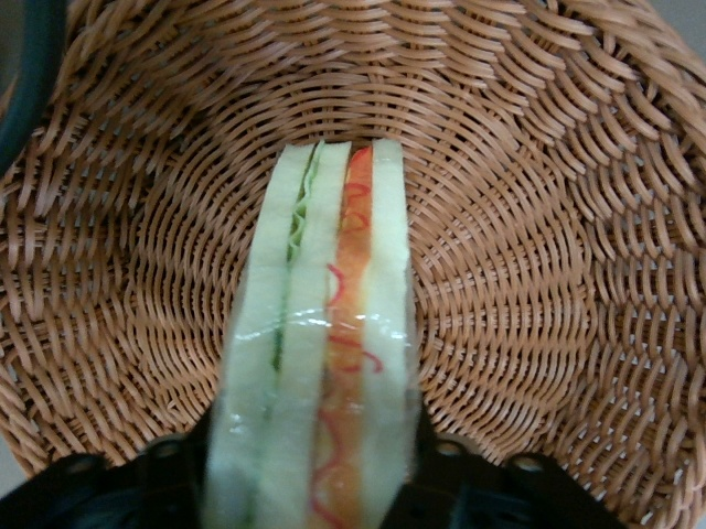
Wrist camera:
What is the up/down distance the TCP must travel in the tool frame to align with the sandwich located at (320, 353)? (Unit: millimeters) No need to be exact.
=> Up 37 millimeters
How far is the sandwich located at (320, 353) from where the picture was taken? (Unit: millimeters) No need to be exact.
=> 118 millimeters
